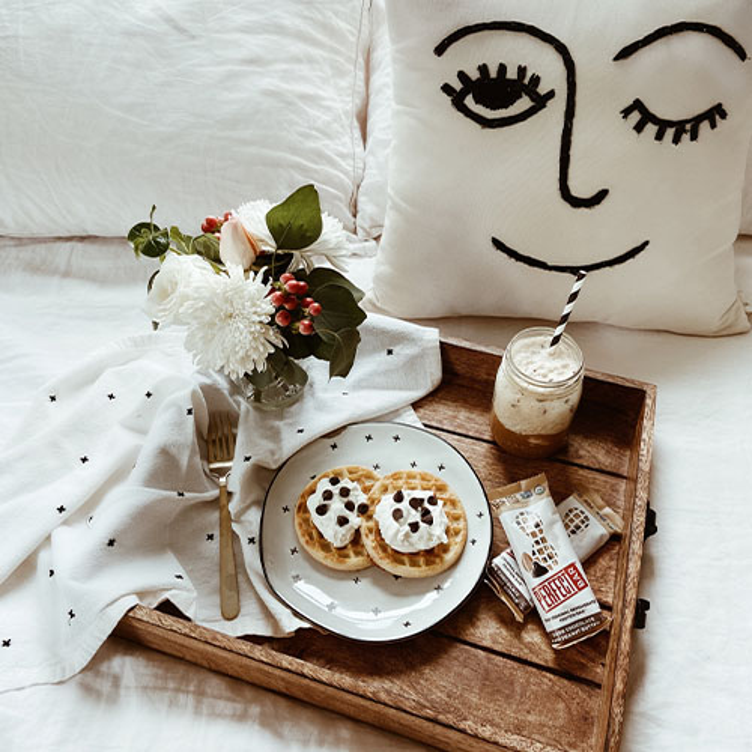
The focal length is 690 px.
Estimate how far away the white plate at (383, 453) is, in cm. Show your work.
Endpoints: (259, 531), (493, 531)
True size ~ 28.3 cm
Size in pixels = 493 - 259 = 234 px
Depth = focal length * true size / size in pixels = 690 * 28.3 / 234 = 83.4 cm
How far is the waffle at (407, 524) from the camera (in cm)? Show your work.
Endpoints: (413, 470), (413, 578)
True size ~ 13.1 cm
Size in pixels = 578 - 470 = 108 px
Depth = focal length * true size / size in pixels = 690 * 13.1 / 108 = 83.7 cm
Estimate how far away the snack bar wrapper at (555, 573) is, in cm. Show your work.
Endpoints: (515, 483), (581, 641)
True size ~ 20.1 cm
Size in pixels = sqrt((581 - 515)**2 + (641 - 483)**2) = 171 px
Depth = focal length * true size / size in pixels = 690 * 20.1 / 171 = 81.1 cm
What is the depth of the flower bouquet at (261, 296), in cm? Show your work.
Endpoints: (148, 295), (363, 295)
True size ~ 24.7 cm
Size in pixels = 363 - 148 = 215 px
Depth = focal length * true size / size in pixels = 690 * 24.7 / 215 = 79.3 cm
